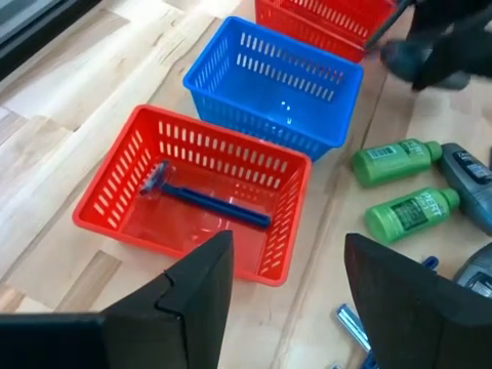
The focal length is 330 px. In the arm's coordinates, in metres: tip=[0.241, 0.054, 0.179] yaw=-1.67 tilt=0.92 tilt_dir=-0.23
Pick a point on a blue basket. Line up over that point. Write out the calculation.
Blue basket: at (274, 88)
Spot straight below the gripper: (237, 327)
Error right in the image: about 0.033 m
Error up in the image: about 0.257 m
Image right, in the arm's axes = (cos(yaw), sin(yaw)) = (cos(-1.67), sin(-1.67)) = (-0.099, -0.995)
Image up, in the arm's axes = (-sin(yaw), cos(yaw)) = (0.995, -0.099)
Move = error right * image right + error up * image up = 0.033 * (-0.099, -0.995) + 0.257 * (0.995, -0.099) = (0.252, -0.058) m
Target = tip + move = (0.241, 0.054) + (0.252, -0.058) = (0.493, -0.004) m
Distance to move = sqrt(0.252^2 + (-0.058)^2) = 0.259 m
Lined up before moving (within 0.02 m)? 0.259 >= 0.02, so no
